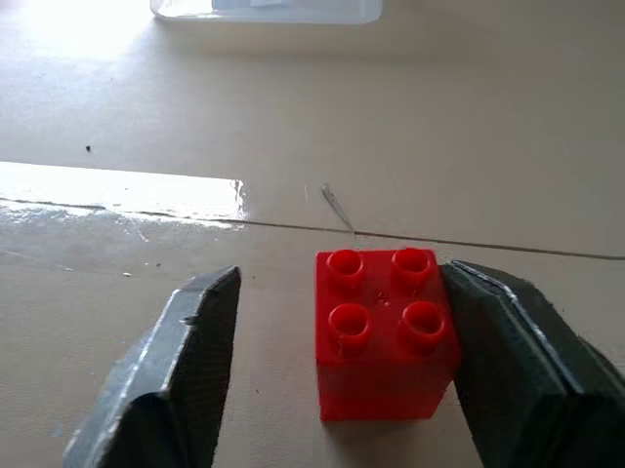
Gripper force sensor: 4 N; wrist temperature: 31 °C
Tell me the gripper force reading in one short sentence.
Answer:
The gripper force reading is 4 N.
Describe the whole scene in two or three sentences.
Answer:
A red toy brick with four round studs on top sits on a pale, flat surface between two dark gripper fingers. A thin dark seam and a shiny strip run across the surface behind it. Part of a translucent plastic object is visible at the top edge.
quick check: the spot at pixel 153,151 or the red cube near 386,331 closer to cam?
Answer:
The red cube near 386,331.
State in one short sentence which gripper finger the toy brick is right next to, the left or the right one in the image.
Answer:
The toy brick is right next to the right gripper finger.
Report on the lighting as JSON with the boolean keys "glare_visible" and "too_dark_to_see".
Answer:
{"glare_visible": true, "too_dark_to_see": false}
